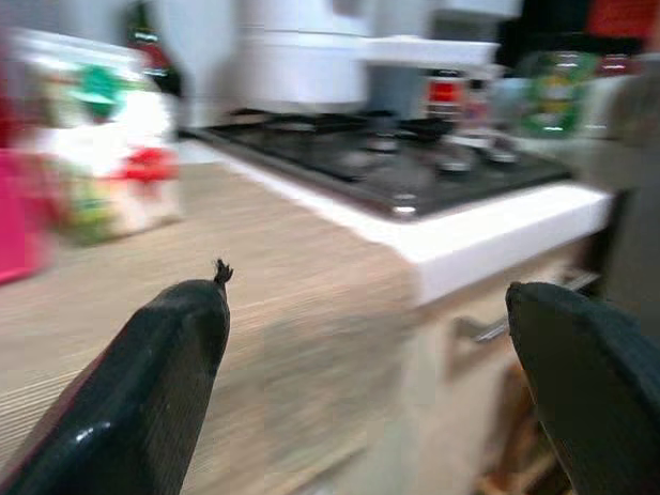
Of the point at (479,108) and the point at (410,353), the more remote from the camera is the point at (479,108).
The depth of the point at (61,49) is 248 millimeters.
The point at (429,396) appears at a camera distance of 361 millimeters.
As the crow flies, the point at (410,353) to the point at (267,32) is 418 millimeters.
The scene depth at the point at (277,318) is 203 millimeters.
